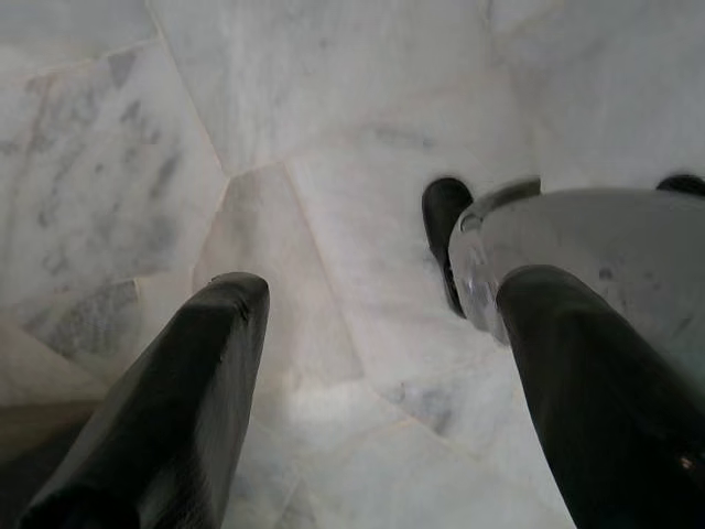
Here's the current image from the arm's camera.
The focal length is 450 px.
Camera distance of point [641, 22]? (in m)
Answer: 0.535 metres
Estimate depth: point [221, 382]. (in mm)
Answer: 68 millimetres
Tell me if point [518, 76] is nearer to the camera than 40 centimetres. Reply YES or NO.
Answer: NO
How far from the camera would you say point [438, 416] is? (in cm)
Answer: 64.8 centimetres
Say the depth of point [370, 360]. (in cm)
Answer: 64.5 centimetres
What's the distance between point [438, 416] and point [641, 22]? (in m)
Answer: 0.576 metres
